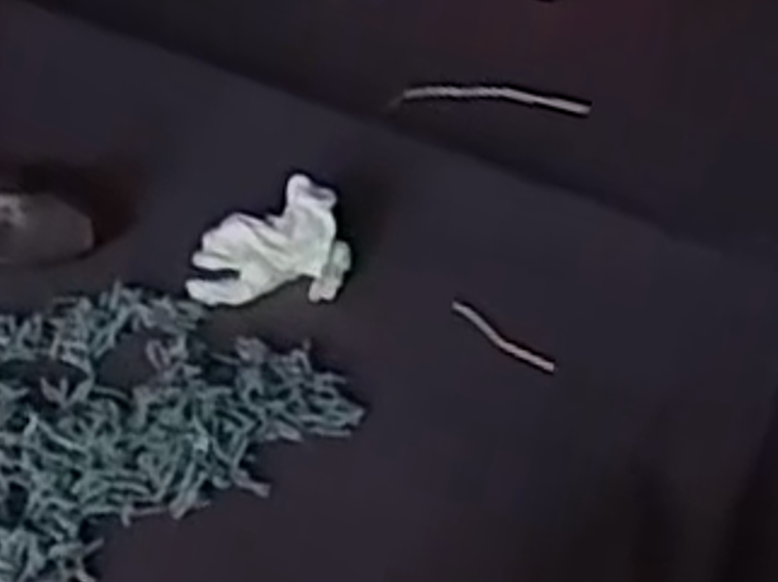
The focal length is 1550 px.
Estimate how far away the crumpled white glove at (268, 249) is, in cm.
60.8
